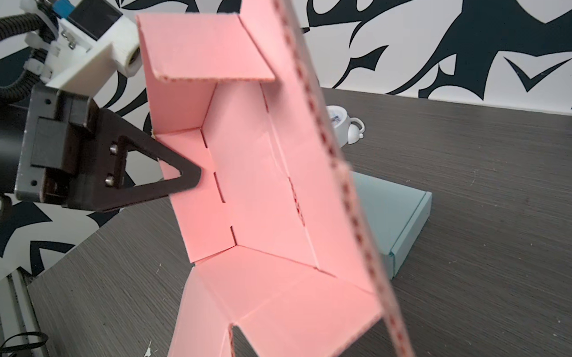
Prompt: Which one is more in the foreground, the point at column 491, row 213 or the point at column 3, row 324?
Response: the point at column 491, row 213

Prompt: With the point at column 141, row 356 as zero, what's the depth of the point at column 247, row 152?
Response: -18.7 centimeters

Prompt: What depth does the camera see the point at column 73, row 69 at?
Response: 20.9 centimeters

